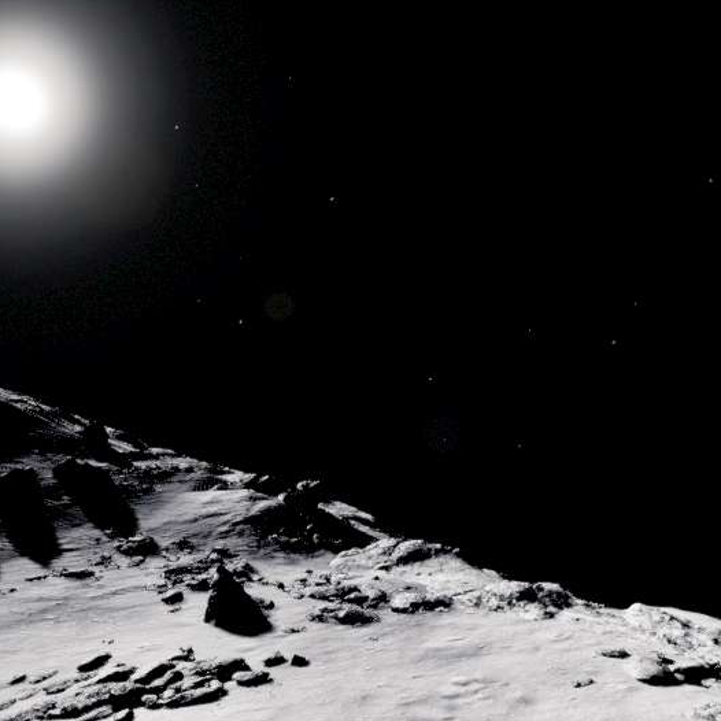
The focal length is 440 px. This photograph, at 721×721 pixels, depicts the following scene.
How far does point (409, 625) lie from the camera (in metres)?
19.1

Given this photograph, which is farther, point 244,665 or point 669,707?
point 244,665

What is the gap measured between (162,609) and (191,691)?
38.9 feet

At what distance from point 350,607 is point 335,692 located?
8836 mm

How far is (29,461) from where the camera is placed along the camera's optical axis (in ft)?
151

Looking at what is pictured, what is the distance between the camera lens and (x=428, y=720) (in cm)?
1047

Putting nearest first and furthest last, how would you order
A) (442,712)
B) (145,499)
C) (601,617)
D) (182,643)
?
1. (442,712)
2. (182,643)
3. (601,617)
4. (145,499)

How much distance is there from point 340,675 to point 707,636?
14.7 metres

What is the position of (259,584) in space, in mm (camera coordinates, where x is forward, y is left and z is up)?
(26134, 6147, -13818)

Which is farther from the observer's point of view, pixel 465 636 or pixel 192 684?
pixel 465 636

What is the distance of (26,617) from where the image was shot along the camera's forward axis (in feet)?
68.1

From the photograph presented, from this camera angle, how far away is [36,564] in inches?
1087

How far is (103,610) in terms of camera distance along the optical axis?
72.5 feet

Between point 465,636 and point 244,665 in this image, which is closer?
point 244,665

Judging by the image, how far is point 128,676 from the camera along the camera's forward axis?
13810 mm

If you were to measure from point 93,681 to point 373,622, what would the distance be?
11.0 m

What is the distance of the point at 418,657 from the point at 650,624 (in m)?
11.0

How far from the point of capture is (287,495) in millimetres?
42875

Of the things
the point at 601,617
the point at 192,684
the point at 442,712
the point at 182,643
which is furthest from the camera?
the point at 601,617

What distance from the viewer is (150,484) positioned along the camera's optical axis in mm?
46388

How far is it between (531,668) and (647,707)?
362 cm

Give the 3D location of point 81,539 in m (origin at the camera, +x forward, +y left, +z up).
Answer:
(32.49, 21.22, -13.92)

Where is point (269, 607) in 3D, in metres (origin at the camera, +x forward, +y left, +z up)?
(21.66, 4.61, -12.62)
